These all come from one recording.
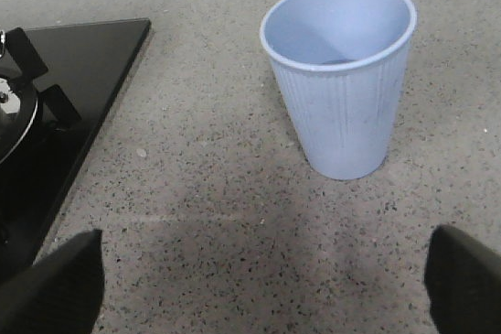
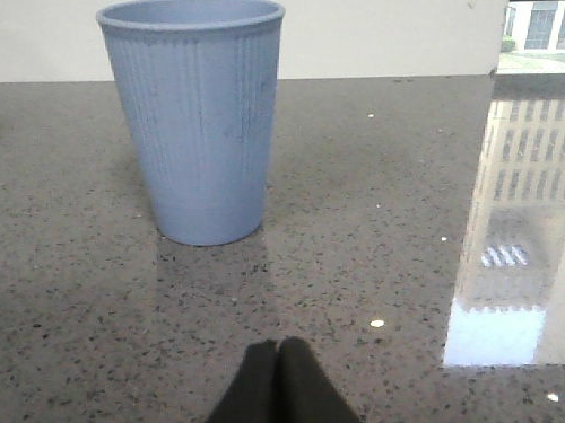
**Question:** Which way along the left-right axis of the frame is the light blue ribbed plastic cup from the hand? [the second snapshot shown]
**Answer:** left

